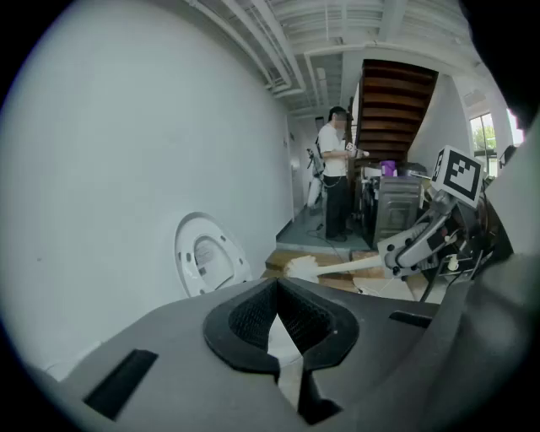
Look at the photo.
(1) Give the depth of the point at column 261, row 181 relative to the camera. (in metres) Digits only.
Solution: 1.48
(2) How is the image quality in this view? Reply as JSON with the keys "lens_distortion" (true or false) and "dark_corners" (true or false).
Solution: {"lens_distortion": true, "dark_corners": true}
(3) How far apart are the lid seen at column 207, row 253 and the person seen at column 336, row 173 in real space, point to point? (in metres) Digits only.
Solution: 1.52
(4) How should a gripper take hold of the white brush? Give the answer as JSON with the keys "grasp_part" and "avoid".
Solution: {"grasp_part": "the long handle", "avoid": "the bristle head"}
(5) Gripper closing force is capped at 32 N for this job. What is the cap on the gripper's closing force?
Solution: The closing force is capped at 32 N.
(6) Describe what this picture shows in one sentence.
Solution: A fisheye wrist view shows a white toilet seat by a white wall, a second gripper with a patterned marker cube next to a white brush, and a person standing in front of a wooden staircase.
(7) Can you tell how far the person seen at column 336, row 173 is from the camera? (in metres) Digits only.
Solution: 1.38
